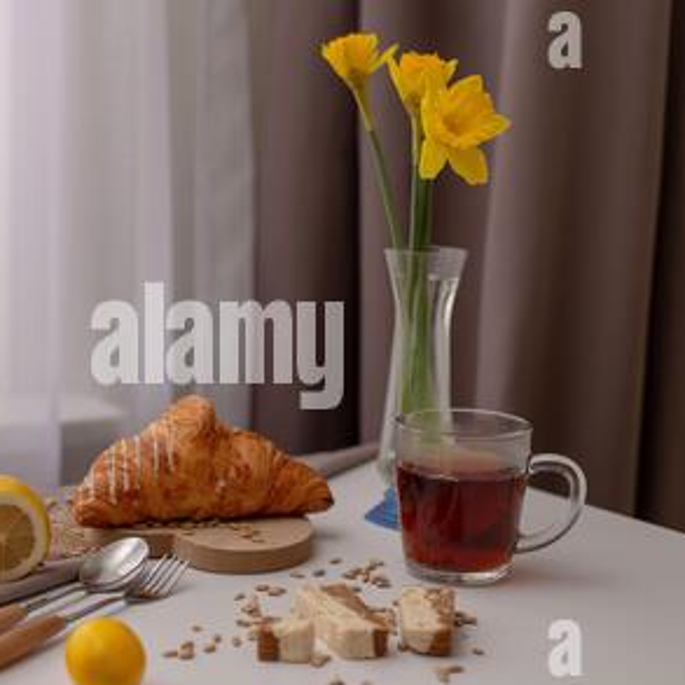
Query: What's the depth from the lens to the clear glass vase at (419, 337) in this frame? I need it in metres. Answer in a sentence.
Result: From where the picture was taken, the clear glass vase at (419, 337) is about 1.42 metres away.
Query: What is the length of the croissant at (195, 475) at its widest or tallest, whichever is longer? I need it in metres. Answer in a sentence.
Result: Measured end to end, the croissant at (195, 475) is approximately 0.16 metres.
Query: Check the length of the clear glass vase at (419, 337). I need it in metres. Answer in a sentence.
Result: Along its longest axis, the clear glass vase at (419, 337) measures 0.16 metres.
